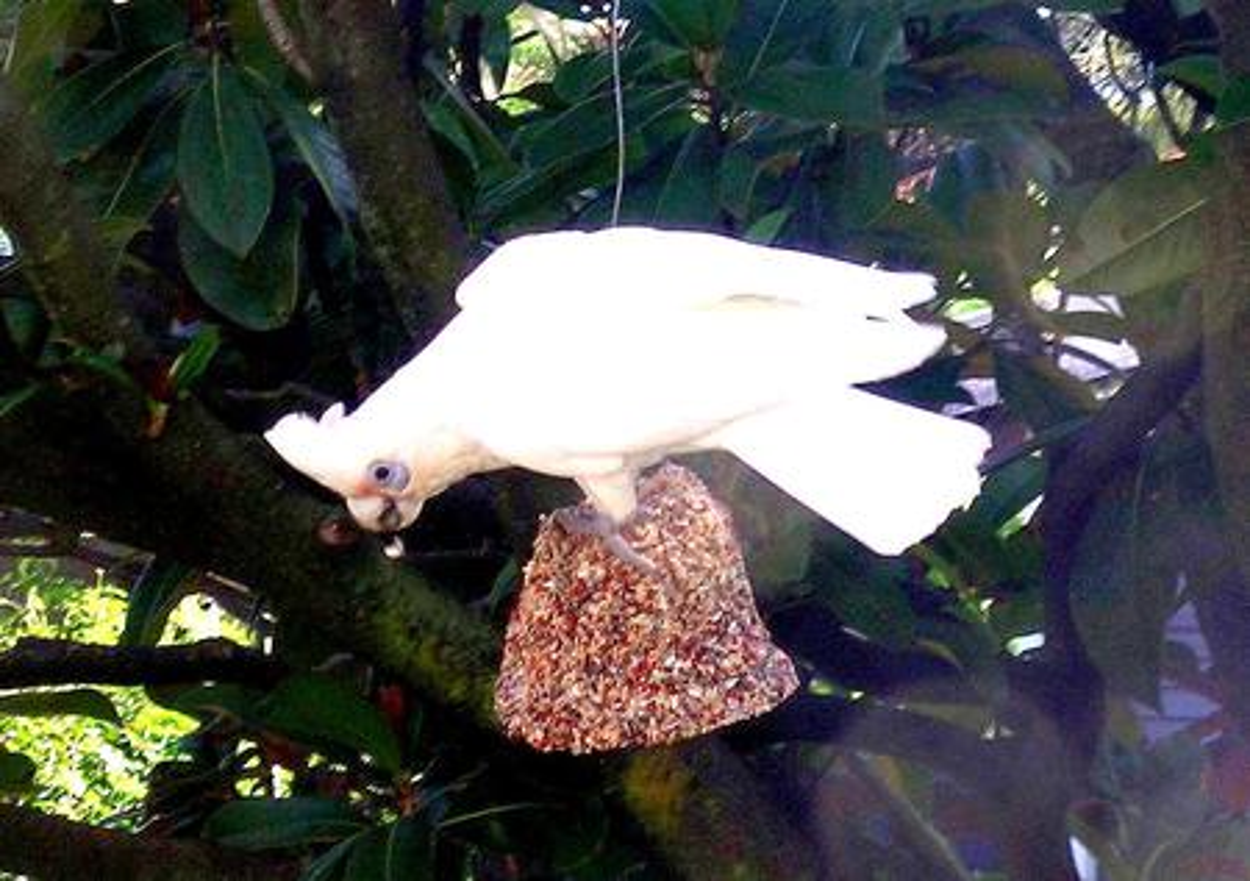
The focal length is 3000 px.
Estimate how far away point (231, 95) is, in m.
1.677
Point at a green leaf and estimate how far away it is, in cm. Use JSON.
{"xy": [1134, 568], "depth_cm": 180.8}
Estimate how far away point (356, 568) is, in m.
1.573
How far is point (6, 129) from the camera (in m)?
1.400
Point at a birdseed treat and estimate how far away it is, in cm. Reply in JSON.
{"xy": [640, 632], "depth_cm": 138.0}
